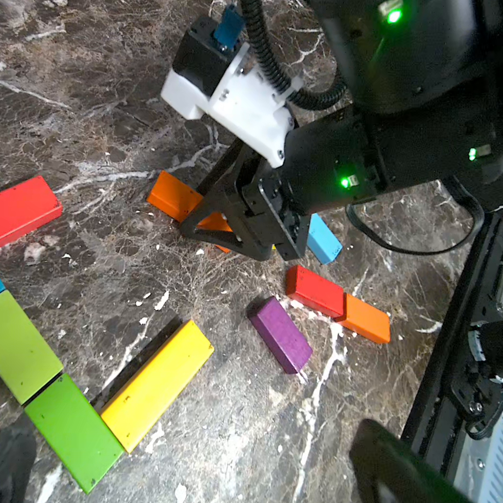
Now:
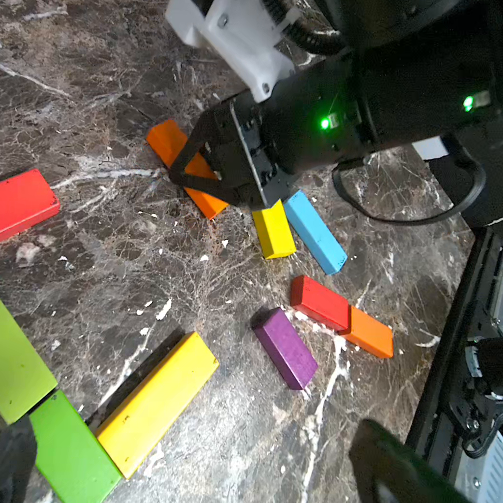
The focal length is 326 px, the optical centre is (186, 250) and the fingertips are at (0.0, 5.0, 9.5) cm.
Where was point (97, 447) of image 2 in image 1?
[101, 424]
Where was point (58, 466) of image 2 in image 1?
[65, 440]
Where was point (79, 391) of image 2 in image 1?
[84, 375]
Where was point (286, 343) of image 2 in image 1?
[280, 330]
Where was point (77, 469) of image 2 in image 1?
[83, 444]
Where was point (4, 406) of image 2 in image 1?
[16, 387]
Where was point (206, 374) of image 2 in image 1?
[201, 359]
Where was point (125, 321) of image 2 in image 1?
[126, 312]
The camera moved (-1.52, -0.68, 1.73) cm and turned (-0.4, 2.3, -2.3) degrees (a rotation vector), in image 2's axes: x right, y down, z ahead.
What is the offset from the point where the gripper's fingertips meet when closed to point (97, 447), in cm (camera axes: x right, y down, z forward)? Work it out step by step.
Match in image 1: (101, 424)
Lens distortion: small
With the camera's turn undone = (101, 424) rotated by (0.4, -2.3, 2.3) degrees = (80, 419)
Disparity in y = 419 − 447 = -28 px
Pixels from centre = 419 − 250 = 169 px
Depth = (focal length × move down − pixels from centre × move ahead) ÷ disparity = (326 × (-0.68) − 169 × 1.73) ÷ (-28) = (-221.68 − 292.37) ÷ (-28) = -514.05 ÷ (-28) = 18.4 cm
Right of the camera ≈ -5.0 cm
Down from the camera ≈ 10.4 cm
From the fingertips = (right, down, depth) − fingertips = (-5.0, 10.4, 18.4) − (0.0, 5.0, 9.5) = (-5.0, 5.4, 8.9) cm
Is that point where the fingertips would close? no
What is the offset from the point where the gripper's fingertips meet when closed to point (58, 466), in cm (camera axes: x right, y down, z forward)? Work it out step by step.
Match in image 1: (65, 440)
Lens distortion: small
With the camera's turn undone = (65, 440) rotated by (0.4, -2.3, 2.3) degrees = (43, 435)
Disparity in y = 435 − 466 = -31 px
Pixels from centre = 435 − 250 = 185 px
Depth = (focal length × move down − pixels from centre × move ahead) ÷ disparity = (326 × (-0.68) − 185 × 1.73) ÷ (-31) = (-221.68 − 320.05) ÷ (-31) = -541.73 ÷ (-31) = 17.5 cm
Right of the camera ≈ -6.9 cm
Down from the camera ≈ 10.9 cm
From the fingertips = (right, down, depth) − fingertips = (-6.9, 10.9, 17.5) − (0.0, 5.0, 9.5) = (-6.9, 5.9, 8.0) cm
Is that point where the fingertips would close? no
